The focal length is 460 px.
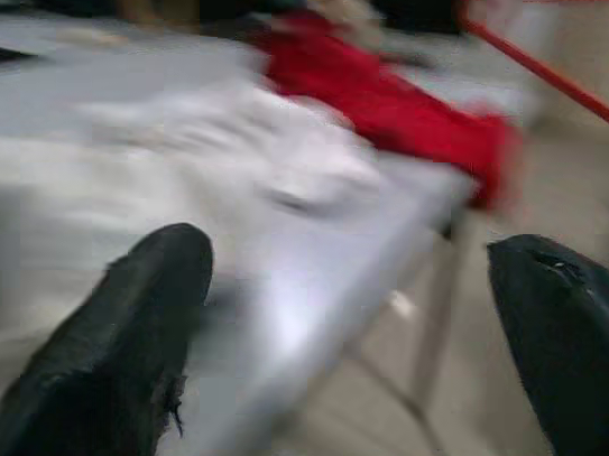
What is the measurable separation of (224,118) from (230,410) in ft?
0.86

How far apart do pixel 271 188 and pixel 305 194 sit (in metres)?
0.03

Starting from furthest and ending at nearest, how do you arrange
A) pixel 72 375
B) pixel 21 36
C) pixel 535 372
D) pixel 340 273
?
pixel 21 36 → pixel 340 273 → pixel 535 372 → pixel 72 375

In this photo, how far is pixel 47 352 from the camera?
0.06 meters

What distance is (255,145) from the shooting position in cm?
38.0

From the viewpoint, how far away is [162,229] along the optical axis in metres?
0.09

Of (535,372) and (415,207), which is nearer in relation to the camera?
(535,372)

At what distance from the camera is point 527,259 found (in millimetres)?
83

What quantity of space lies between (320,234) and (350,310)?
0.238 feet

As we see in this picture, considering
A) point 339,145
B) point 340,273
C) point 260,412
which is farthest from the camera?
point 339,145

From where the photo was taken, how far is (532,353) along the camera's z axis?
0.08 m

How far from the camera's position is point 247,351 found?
0.22 metres

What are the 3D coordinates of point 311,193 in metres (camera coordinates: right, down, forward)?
(0.005, -0.025, 0.336)

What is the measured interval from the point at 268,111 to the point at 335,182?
0.330ft

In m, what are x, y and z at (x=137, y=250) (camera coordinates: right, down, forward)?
(-0.030, 0.004, 0.084)

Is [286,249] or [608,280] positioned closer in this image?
[608,280]

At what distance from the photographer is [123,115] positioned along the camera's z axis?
1.210 ft

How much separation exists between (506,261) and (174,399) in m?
0.07

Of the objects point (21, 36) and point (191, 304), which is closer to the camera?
point (191, 304)

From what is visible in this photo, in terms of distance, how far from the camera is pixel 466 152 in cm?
41.7

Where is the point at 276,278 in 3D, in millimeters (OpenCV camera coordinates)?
(-16, 29, 266)

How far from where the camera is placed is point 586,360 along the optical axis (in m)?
0.07
